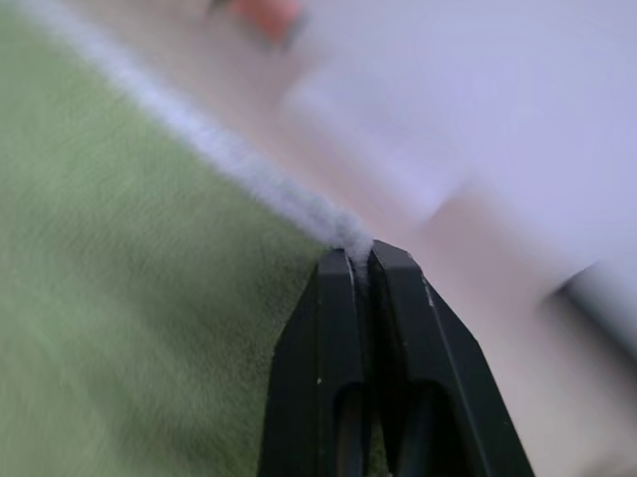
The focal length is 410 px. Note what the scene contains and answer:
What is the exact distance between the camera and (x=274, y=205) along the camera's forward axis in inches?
3.79

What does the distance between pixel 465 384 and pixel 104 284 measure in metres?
0.08

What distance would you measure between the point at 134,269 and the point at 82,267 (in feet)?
0.04

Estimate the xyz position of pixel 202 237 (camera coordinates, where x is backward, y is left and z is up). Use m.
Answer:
(-0.098, 0.028, 0.000)

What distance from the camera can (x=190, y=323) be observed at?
0.09 metres

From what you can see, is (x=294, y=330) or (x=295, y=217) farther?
(x=295, y=217)

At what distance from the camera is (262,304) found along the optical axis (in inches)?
3.64

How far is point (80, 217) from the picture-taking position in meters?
0.10

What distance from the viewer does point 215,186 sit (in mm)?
100

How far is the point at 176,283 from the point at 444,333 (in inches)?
2.43

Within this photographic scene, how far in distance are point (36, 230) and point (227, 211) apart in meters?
0.05

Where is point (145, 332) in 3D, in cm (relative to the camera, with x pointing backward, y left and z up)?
(-9.4, 4.0, -2.2)

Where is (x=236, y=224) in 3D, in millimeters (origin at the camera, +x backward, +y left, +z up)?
(-98, 20, 3)

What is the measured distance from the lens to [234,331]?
0.300ft

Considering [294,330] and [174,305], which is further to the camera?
[174,305]

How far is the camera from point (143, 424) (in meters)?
0.09

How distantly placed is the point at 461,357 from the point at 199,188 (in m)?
0.07

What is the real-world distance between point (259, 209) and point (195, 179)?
0.02 metres

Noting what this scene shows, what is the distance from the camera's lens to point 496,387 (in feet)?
0.20

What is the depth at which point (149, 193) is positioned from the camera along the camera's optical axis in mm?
102
